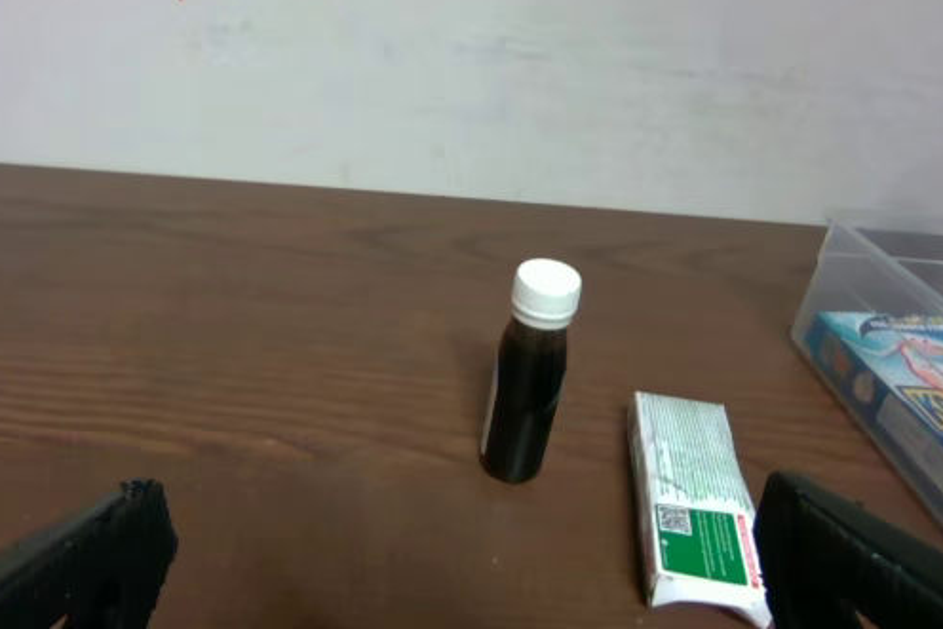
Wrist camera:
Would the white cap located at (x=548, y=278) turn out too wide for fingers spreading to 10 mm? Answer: yes
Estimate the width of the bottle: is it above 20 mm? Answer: yes
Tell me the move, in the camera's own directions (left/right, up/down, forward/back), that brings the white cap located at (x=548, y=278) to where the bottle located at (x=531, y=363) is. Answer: 6 mm left, 39 mm down, 10 mm forward
